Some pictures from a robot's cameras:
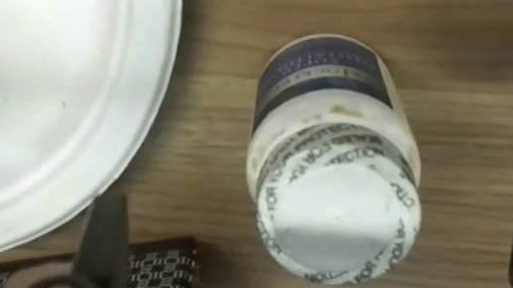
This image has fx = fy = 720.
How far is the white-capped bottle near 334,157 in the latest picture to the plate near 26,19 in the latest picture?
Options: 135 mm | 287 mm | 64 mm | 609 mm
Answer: 135 mm
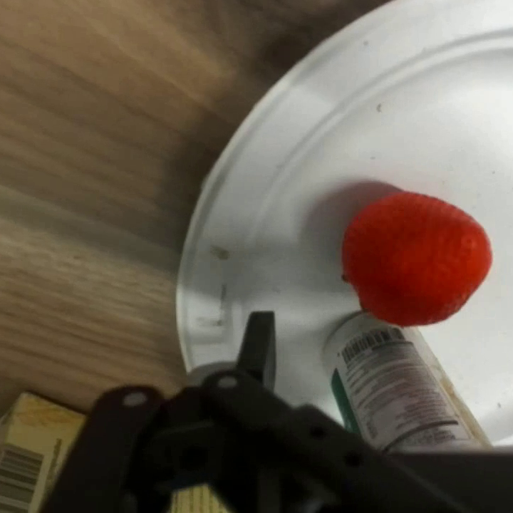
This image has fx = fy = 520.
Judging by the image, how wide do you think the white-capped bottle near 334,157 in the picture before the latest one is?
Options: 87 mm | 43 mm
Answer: 43 mm
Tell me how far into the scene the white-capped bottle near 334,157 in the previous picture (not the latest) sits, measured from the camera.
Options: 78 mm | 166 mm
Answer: 166 mm
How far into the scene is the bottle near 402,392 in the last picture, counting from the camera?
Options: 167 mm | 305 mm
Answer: 167 mm
